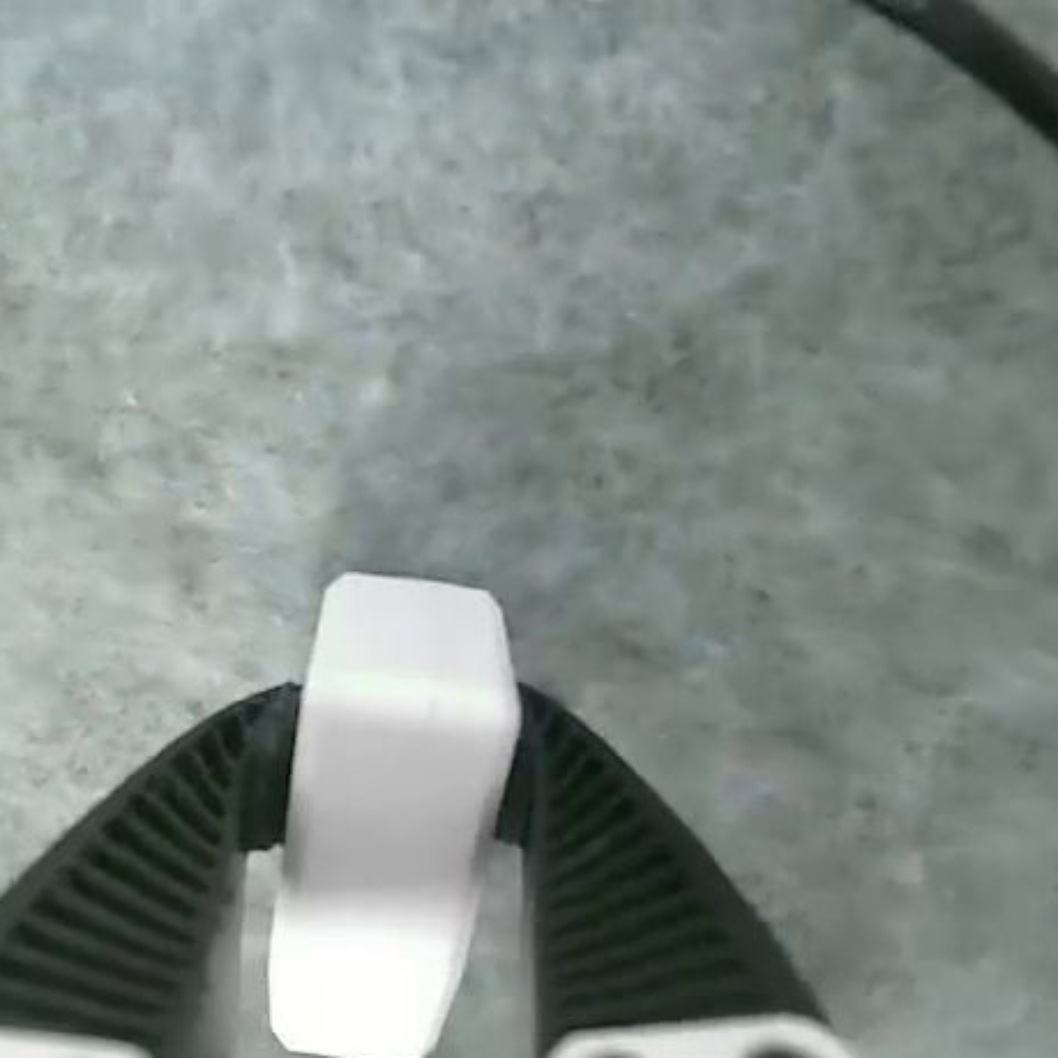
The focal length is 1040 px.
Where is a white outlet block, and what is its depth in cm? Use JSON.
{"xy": [393, 805], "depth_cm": 11.3}
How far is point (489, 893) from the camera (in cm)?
14.3
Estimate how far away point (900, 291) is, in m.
0.125
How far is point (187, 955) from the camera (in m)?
0.087
